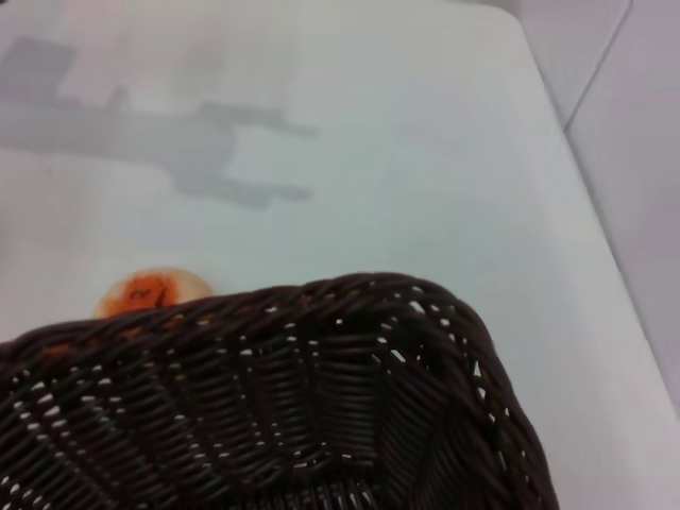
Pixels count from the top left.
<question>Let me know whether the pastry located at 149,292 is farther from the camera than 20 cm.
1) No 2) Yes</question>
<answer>2</answer>
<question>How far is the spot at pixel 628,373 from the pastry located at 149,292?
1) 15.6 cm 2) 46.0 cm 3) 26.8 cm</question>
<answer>3</answer>
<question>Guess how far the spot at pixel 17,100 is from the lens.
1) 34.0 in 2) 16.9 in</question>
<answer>2</answer>
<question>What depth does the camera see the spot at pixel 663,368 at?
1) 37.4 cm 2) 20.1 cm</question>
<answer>1</answer>
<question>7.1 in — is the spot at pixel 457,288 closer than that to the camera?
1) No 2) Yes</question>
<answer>1</answer>
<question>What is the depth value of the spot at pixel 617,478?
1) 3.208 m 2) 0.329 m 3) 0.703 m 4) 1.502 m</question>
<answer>2</answer>
